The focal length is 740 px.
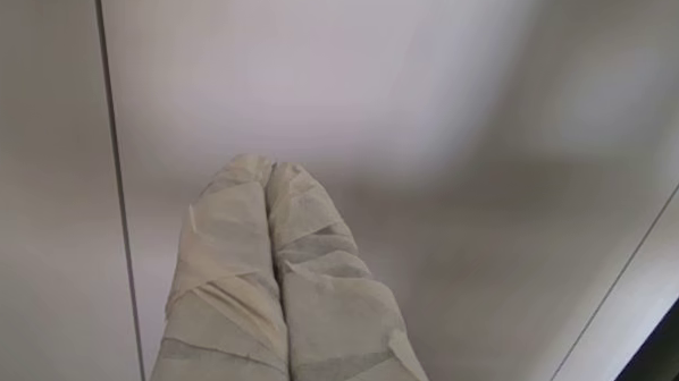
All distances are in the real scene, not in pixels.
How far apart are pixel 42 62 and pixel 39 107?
4.3 cm

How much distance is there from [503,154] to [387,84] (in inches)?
4.84

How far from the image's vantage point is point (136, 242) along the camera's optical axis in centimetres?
67.7

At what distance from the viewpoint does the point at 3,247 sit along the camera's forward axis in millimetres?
667

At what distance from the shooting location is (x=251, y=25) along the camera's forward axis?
0.522 m

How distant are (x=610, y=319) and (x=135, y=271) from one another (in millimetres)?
486

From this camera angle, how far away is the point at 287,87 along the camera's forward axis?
56.4cm

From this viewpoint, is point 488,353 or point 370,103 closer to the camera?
point 370,103

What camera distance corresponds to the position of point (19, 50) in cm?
51.4

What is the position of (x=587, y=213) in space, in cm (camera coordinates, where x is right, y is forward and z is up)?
(20.9, 69.1, -2.1)

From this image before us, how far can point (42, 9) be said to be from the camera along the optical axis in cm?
49.3

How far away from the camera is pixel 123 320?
76.8 cm

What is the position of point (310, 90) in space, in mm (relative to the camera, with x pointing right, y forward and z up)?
(-25, 568, 76)

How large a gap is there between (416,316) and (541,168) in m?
0.221

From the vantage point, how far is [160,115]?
22.45 inches

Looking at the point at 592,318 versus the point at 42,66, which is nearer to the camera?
the point at 42,66

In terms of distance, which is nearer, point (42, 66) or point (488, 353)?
point (42, 66)

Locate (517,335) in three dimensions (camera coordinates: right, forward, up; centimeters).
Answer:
(18.2, 82.5, -15.3)

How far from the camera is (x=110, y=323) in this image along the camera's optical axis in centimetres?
77.0

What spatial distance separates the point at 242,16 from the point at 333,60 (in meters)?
0.076

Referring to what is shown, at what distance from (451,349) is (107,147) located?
450 mm
